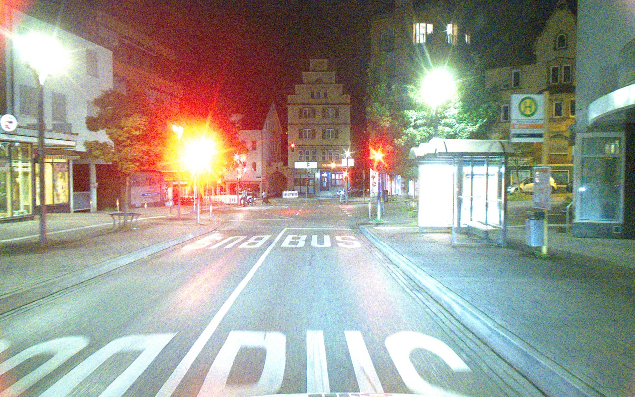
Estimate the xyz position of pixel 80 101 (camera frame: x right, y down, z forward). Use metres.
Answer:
(-14.13, -5.19, 31.11)

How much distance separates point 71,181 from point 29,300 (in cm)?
2530

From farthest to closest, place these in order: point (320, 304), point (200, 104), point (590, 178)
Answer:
point (200, 104) → point (590, 178) → point (320, 304)

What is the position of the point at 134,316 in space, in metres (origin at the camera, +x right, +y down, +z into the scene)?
(-2.32, 1.43, 6.59)

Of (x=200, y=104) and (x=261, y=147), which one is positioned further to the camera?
(x=261, y=147)

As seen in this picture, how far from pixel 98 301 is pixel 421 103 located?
1559 cm

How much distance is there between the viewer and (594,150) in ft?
53.0

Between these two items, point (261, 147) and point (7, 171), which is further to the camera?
point (261, 147)

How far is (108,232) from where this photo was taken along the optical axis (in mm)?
18876

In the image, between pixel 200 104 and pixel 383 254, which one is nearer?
pixel 383 254

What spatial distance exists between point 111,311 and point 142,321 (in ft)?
2.87

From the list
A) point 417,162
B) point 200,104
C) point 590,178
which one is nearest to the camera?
point 590,178

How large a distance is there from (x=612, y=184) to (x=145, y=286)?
13.7m

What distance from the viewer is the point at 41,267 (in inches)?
406

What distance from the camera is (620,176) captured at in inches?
623

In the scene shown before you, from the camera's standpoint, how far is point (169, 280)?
9343mm

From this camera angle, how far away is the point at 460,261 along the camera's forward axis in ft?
34.9

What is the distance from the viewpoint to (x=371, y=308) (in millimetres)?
7037

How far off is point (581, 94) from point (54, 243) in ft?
51.8

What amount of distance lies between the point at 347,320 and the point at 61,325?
338 cm

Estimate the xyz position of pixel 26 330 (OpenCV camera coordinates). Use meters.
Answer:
(-3.39, 1.47, 6.12)

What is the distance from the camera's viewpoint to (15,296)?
7.55 metres

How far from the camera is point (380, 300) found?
24.8 ft
